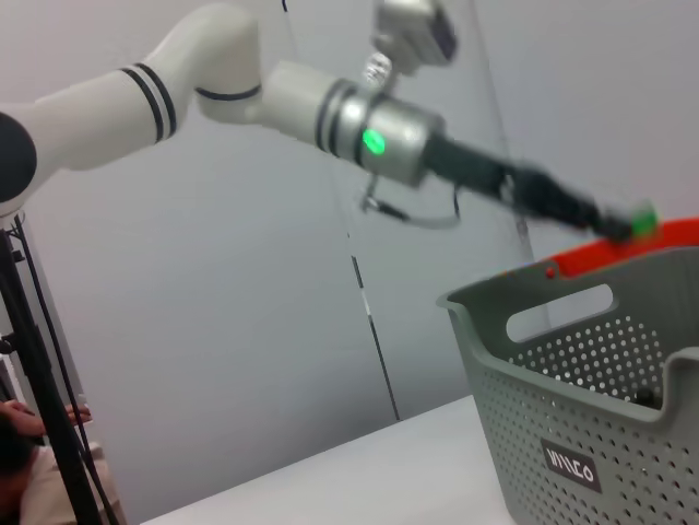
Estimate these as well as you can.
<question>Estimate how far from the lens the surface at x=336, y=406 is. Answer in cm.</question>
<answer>I'd estimate 96.3 cm.</answer>
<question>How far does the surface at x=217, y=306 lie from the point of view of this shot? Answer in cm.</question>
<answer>Close to 93.4 cm.</answer>
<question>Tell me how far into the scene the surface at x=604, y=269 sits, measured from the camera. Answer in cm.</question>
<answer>61.0 cm from the camera.</answer>
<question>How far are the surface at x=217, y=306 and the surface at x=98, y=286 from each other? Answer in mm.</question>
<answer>I'd say 163 mm.</answer>
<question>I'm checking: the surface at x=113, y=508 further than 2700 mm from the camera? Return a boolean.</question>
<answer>False</answer>
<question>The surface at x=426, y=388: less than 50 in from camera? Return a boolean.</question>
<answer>True</answer>
